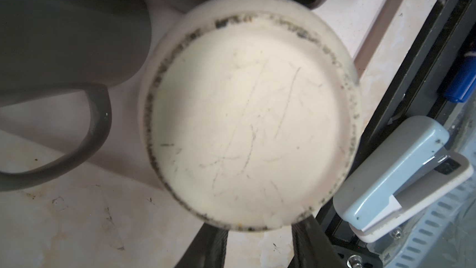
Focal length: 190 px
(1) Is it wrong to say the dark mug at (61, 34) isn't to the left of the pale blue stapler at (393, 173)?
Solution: Yes.
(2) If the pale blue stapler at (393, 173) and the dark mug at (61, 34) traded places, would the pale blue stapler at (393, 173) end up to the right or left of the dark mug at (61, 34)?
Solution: Left.
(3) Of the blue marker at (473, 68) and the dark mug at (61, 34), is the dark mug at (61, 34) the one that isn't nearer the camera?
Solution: No.
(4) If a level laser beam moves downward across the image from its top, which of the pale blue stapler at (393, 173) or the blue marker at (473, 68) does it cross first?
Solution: The blue marker.
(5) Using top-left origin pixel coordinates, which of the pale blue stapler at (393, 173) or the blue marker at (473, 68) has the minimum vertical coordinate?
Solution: The blue marker.
